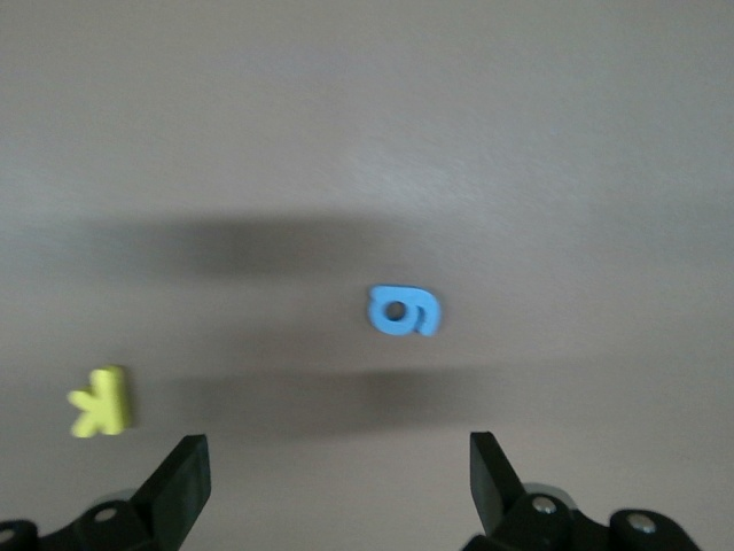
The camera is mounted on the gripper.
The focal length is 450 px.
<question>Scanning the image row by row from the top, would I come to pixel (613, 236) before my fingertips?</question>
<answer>Yes.</answer>
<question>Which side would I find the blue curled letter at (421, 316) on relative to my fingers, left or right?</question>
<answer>Right.</answer>
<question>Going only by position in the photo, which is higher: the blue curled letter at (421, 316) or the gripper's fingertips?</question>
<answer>The blue curled letter at (421, 316).</answer>
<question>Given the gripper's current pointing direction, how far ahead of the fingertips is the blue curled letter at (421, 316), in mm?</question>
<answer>Around 66 millimetres.</answer>
